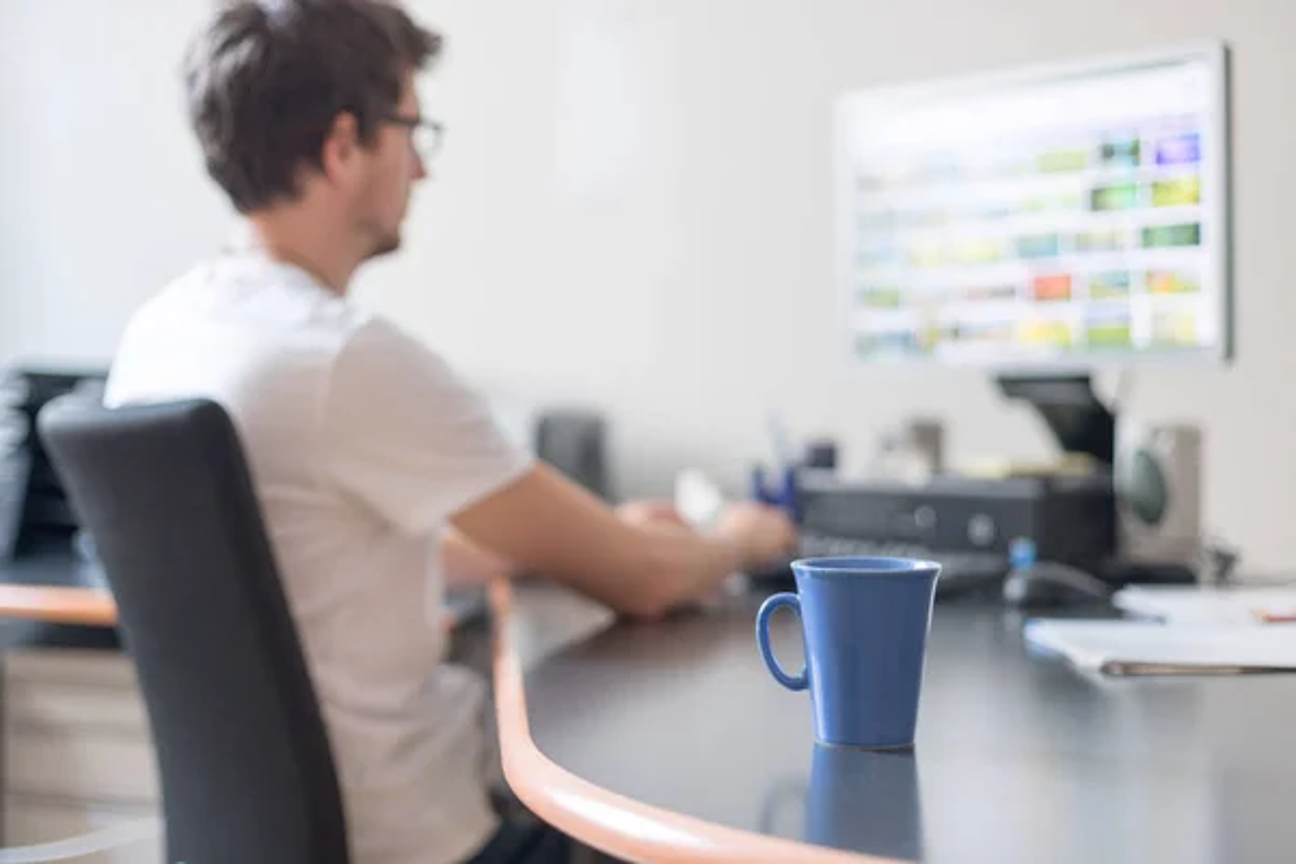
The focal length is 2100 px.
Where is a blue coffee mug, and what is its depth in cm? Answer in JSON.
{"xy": [858, 644], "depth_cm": 137.9}
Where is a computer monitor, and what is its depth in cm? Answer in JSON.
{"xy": [1040, 217], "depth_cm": 223.2}
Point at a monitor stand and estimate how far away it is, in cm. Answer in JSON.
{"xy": [1068, 413], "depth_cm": 218.1}
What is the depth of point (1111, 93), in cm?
215.6
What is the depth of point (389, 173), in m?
1.92
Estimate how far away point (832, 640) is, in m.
1.38
